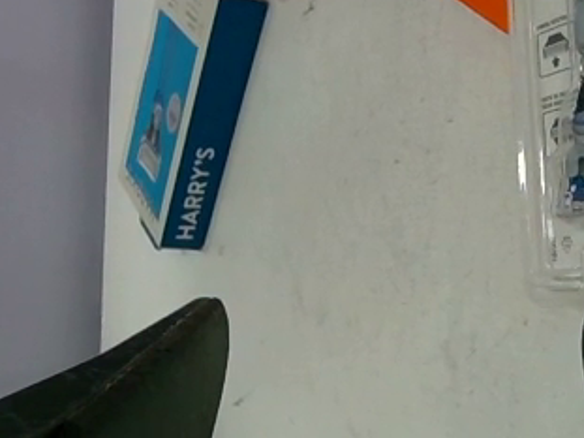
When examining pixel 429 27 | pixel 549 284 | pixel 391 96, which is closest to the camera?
pixel 549 284

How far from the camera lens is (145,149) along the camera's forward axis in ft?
1.915

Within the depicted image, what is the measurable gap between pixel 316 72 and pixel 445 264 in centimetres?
15.8

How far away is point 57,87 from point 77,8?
87 millimetres

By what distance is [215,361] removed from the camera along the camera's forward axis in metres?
0.143

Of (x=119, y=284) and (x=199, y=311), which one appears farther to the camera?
(x=119, y=284)

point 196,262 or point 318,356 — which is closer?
point 318,356

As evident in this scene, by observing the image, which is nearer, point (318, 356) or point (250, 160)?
point (318, 356)

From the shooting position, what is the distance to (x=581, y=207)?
21.8 cm

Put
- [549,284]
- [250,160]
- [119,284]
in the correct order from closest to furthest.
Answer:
[549,284] < [250,160] < [119,284]

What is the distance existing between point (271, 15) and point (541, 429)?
1.040ft

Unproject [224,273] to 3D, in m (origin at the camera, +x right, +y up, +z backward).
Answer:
(-0.046, -0.038, -0.532)

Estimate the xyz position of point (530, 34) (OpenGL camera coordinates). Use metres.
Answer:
(0.083, 0.065, -0.249)

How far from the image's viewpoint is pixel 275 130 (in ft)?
1.554

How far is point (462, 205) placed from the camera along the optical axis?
12.49 inches

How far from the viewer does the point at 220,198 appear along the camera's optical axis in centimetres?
54.3

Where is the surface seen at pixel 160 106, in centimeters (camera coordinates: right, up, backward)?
(-9.4, 8.2, -55.8)

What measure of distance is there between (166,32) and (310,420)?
0.968ft

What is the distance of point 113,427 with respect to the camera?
3.82 inches

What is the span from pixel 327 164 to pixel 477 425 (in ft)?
0.567

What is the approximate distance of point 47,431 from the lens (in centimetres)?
8.4

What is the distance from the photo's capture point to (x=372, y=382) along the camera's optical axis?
1.227 ft

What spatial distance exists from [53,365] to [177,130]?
1.283 feet
